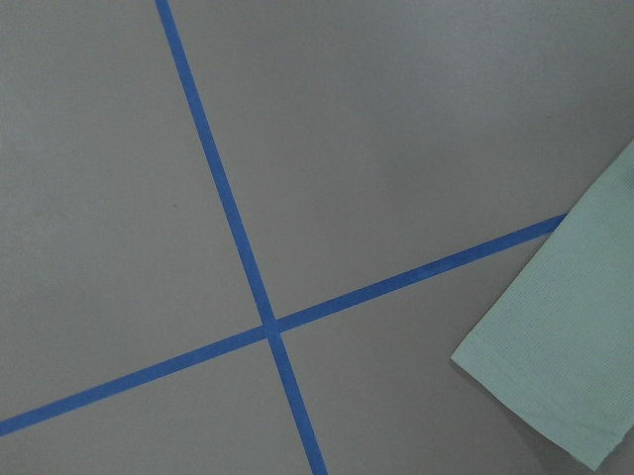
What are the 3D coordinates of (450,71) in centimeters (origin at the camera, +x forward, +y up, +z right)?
(36.5, 13.4, 10.5)

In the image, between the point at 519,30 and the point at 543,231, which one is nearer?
the point at 543,231

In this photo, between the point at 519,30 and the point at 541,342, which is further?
the point at 519,30

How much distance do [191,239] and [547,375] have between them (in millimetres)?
273

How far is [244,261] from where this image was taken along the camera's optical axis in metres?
0.343

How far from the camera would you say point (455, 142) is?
355 millimetres

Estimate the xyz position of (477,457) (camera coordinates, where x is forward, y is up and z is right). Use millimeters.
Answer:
(317, -150, 110)

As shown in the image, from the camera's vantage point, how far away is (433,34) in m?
0.371

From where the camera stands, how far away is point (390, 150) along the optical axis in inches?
13.97

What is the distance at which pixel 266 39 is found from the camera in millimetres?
373

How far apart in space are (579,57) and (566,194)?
0.375ft

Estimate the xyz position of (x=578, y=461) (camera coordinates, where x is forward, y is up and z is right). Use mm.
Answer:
(315, -152, 179)

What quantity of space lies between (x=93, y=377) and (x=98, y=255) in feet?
0.290

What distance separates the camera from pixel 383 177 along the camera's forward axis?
35.2 cm

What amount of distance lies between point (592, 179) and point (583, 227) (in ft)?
0.129

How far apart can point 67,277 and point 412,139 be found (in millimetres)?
281

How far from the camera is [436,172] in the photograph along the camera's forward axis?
0.351 m

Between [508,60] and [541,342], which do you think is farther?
[508,60]

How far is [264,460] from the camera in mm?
319

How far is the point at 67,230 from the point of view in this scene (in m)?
0.349

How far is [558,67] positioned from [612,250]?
0.490 ft
